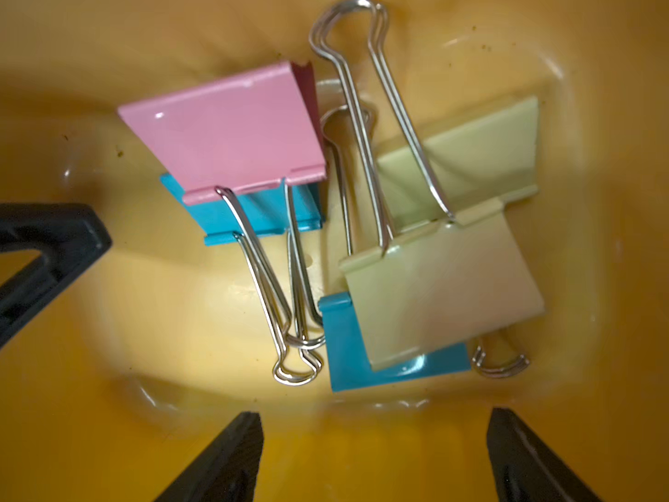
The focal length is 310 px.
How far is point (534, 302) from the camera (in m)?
0.09
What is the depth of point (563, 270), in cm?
12.1
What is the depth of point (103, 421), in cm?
14.4
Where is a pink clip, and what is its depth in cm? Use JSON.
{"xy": [232, 133], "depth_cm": 9.4}
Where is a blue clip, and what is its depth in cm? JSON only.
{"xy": [263, 204], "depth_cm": 11.5}
